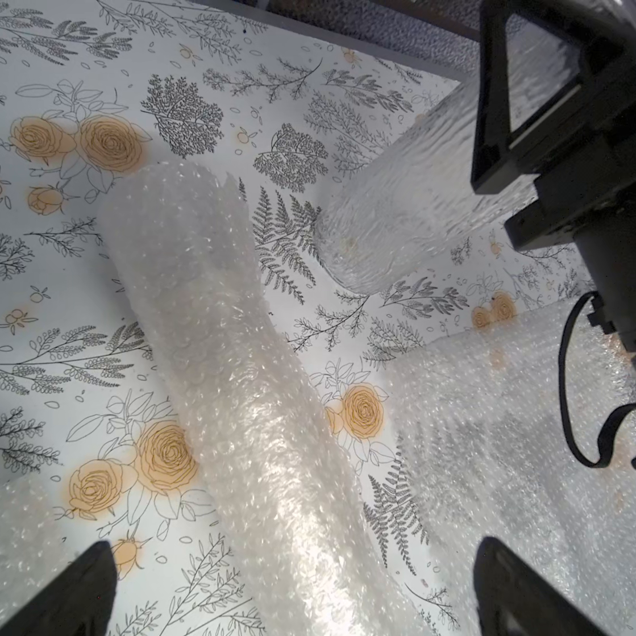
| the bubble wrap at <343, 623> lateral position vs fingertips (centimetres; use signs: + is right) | 2.7 |
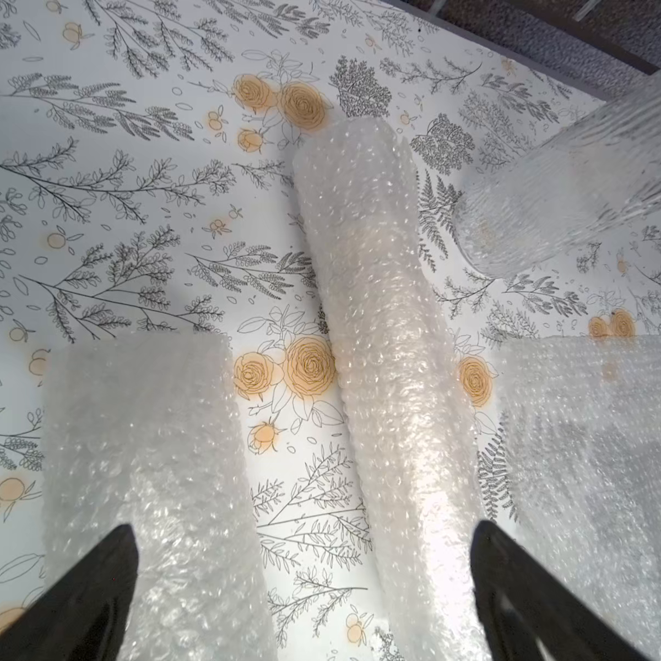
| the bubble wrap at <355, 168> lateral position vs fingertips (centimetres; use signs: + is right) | 3.4 |
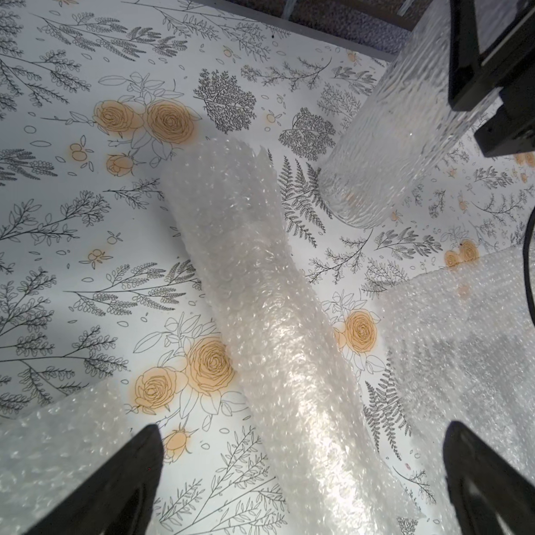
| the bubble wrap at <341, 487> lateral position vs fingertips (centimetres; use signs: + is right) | 2.7 |
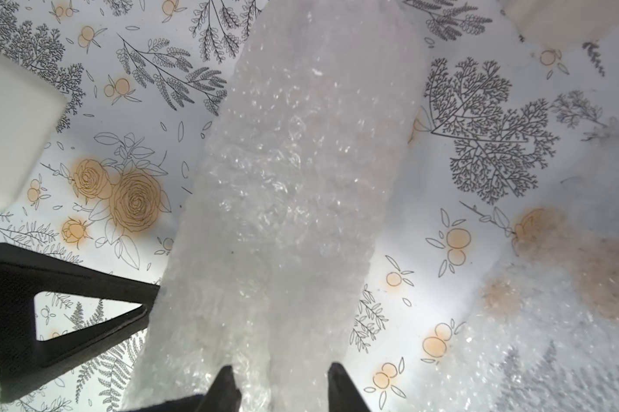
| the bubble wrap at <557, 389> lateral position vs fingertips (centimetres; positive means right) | 15.2 |
